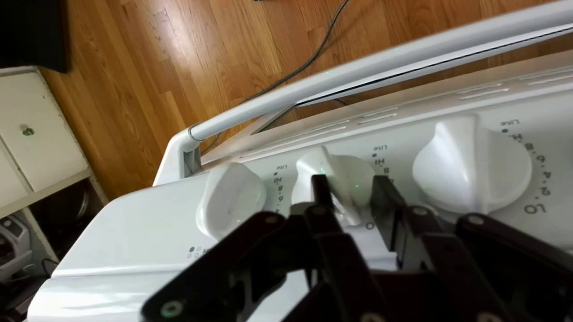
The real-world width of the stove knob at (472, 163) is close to 0.046 m.
